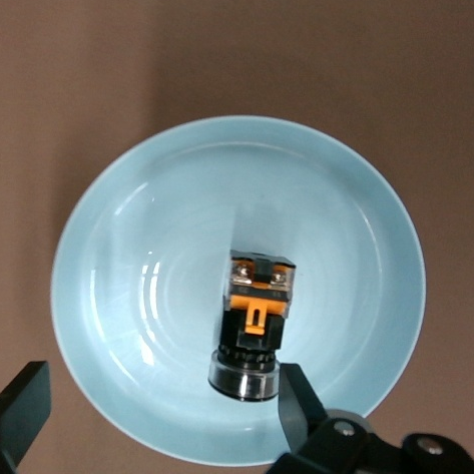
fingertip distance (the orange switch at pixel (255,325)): 2 inches.
